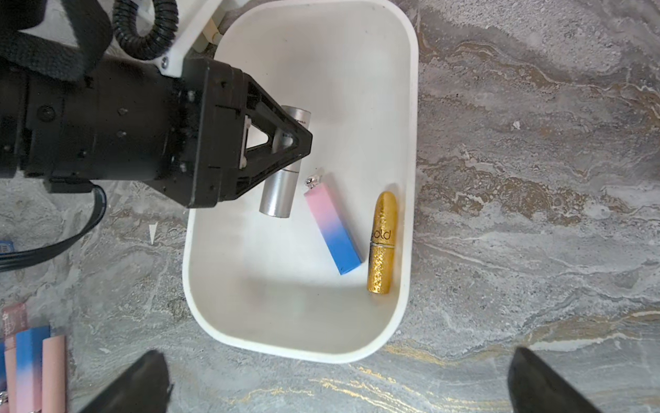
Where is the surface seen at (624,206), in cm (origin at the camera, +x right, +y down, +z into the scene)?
(21.9, -0.1, 25.4)

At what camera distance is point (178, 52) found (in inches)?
6.80

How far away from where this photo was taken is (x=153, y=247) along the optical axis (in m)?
0.362

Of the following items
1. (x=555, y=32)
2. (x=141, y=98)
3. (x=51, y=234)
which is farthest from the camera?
(x=51, y=234)

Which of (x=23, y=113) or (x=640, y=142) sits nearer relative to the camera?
(x=23, y=113)

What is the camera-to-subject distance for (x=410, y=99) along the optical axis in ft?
0.797

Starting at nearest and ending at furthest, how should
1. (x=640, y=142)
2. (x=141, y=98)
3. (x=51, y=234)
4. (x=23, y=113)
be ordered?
(x=23, y=113), (x=141, y=98), (x=640, y=142), (x=51, y=234)

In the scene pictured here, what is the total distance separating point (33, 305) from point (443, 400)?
0.419 meters

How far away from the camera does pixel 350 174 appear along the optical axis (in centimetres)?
31.4

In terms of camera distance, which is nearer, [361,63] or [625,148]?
[625,148]

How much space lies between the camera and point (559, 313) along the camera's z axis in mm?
259

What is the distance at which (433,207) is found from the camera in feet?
0.958

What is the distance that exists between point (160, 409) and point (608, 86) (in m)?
0.342

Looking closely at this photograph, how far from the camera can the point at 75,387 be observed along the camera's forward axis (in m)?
0.369

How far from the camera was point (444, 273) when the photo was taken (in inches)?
11.20

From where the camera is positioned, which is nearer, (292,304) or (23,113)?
(23,113)

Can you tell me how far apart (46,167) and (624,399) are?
0.357 m

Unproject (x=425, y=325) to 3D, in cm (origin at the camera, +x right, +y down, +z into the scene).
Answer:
(7.6, 8.6, 28.5)

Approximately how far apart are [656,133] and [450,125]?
150 millimetres

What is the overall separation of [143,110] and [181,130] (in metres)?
0.019

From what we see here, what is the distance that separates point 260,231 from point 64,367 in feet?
0.779

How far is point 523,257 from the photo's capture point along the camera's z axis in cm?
27.0

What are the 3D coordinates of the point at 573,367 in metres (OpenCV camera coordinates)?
(0.173, 0.105, 0.254)
